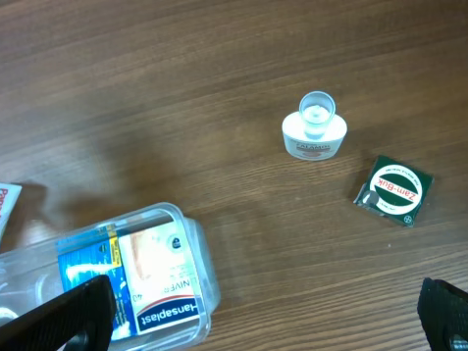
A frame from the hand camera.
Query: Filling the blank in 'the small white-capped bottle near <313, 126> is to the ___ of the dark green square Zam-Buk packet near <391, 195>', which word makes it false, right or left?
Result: right
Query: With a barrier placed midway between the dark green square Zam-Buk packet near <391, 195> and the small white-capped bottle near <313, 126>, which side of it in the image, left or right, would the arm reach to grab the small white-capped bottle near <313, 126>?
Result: left
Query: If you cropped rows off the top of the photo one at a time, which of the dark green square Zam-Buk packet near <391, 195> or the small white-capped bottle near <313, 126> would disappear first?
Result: the small white-capped bottle
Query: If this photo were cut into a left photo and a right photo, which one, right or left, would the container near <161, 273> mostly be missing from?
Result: right
